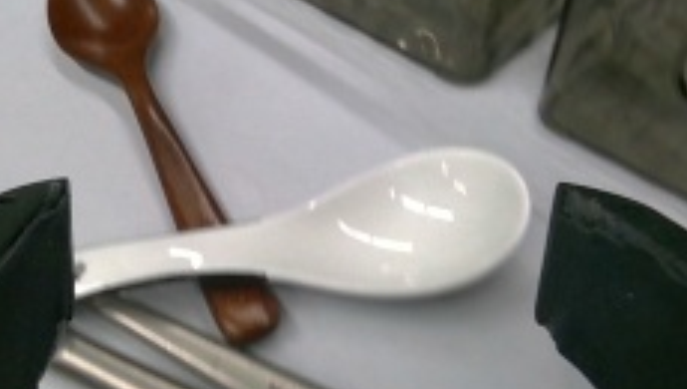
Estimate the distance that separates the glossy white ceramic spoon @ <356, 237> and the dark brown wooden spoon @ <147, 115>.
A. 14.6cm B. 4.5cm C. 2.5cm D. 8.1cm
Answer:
D
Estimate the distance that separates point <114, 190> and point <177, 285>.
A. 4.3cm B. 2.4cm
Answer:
A
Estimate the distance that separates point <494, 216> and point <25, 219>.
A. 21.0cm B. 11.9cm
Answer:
B
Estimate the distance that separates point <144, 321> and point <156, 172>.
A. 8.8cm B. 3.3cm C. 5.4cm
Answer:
C
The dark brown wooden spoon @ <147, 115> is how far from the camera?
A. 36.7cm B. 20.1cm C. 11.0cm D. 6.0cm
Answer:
B
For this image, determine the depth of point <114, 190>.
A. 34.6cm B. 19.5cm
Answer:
B
